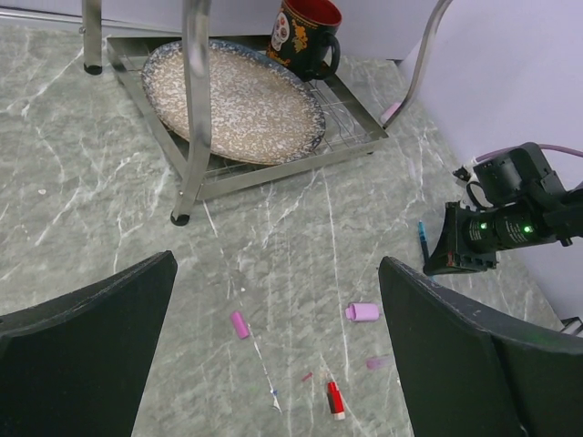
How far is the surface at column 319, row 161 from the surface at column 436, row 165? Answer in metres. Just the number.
0.355
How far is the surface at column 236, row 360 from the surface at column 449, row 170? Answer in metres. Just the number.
0.606
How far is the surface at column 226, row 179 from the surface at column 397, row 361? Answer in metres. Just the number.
0.336
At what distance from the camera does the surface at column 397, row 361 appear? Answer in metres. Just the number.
0.123
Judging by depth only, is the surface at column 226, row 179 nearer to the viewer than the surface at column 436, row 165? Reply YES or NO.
YES
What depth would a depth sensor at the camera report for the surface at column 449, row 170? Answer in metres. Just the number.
0.766
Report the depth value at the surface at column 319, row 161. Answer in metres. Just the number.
0.525
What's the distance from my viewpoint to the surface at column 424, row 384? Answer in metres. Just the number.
0.098
